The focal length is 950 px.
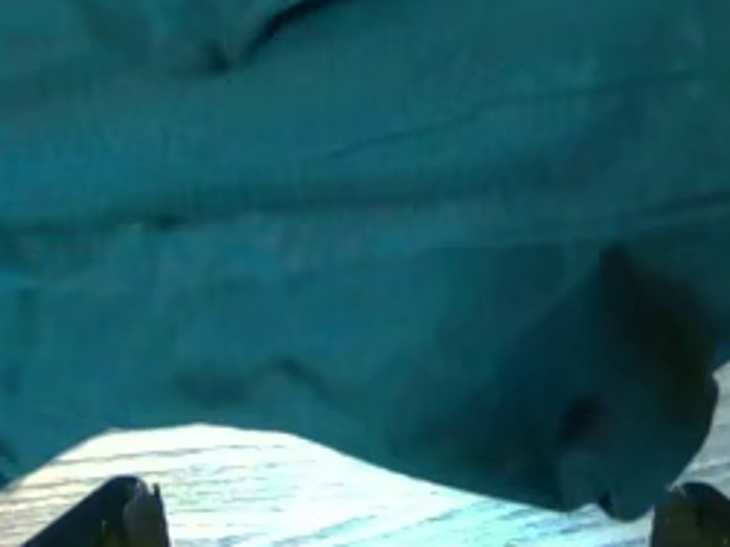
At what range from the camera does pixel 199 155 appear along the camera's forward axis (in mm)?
209

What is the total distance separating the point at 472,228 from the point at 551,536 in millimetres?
76

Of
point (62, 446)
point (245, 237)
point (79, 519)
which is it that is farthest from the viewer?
point (62, 446)

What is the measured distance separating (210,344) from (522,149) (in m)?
0.086

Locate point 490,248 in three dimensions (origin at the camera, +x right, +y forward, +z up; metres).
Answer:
(0.028, 0.206, 0.006)

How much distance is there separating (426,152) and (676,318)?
65 millimetres

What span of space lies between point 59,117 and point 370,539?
12.4 centimetres

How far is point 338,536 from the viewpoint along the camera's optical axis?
236 millimetres

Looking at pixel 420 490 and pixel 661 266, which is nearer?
pixel 661 266

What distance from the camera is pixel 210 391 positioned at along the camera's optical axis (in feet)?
0.749

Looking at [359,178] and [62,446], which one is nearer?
[359,178]

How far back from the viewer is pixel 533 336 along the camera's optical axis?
0.208 metres

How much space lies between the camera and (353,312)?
216 mm

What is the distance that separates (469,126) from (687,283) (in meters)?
0.058

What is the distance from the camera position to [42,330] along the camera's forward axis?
0.233 m

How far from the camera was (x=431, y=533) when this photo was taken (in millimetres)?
230

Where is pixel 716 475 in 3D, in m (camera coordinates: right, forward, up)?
(0.079, 0.213, -0.045)

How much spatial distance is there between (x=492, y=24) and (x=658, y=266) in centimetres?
6.3

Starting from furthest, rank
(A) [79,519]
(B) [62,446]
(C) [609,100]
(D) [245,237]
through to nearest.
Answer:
1. (B) [62,446]
2. (D) [245,237]
3. (C) [609,100]
4. (A) [79,519]

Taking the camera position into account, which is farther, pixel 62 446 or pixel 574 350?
pixel 62 446

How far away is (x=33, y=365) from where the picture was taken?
23.5 centimetres

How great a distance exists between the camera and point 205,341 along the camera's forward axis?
0.225 meters

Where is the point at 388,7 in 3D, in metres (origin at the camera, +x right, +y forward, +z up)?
(0.005, 0.200, 0.058)
